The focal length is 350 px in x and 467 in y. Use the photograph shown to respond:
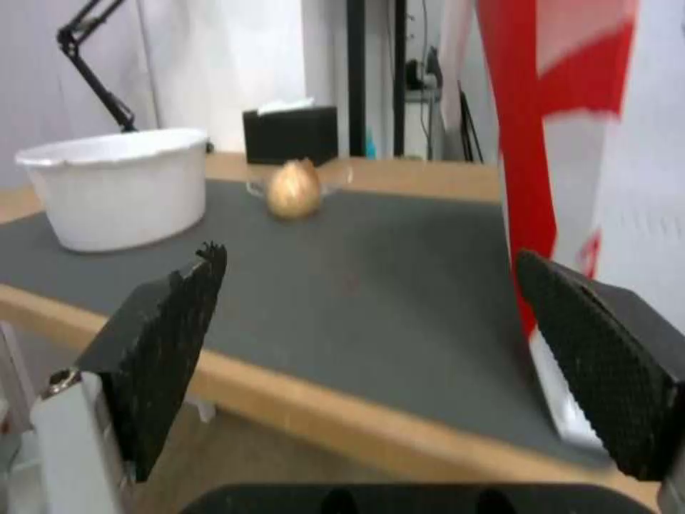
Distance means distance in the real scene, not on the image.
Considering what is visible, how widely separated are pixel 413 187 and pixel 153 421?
1.990 ft

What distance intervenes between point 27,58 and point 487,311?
4.774 ft

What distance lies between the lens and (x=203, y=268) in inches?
4.29

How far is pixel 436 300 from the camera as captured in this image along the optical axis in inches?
13.38

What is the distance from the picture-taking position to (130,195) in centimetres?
42.8

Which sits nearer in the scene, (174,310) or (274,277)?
(174,310)

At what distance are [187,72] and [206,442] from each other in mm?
961

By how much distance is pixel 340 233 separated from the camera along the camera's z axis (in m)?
0.484

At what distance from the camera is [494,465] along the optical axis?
0.674ft

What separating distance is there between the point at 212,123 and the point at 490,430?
104.1 centimetres

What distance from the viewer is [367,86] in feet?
4.171

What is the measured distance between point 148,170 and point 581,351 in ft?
1.521

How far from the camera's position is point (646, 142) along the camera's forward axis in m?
0.174

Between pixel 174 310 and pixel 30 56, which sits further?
pixel 30 56

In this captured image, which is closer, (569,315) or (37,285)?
(569,315)

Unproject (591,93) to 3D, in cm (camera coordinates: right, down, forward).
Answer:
(12.9, -6.3, 18.1)

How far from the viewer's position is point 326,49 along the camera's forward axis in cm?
100.2

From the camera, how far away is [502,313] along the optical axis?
1.044 feet

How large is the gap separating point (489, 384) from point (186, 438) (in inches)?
52.30

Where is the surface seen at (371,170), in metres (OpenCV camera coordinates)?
(0.060, -0.143, 0.783)

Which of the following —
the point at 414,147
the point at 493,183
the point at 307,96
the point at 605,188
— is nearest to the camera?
the point at 605,188

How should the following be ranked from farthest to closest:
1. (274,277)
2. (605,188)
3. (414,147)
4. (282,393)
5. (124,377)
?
(414,147), (274,277), (282,393), (605,188), (124,377)

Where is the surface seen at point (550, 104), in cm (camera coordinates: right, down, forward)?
(11.9, -6.5, 20.1)
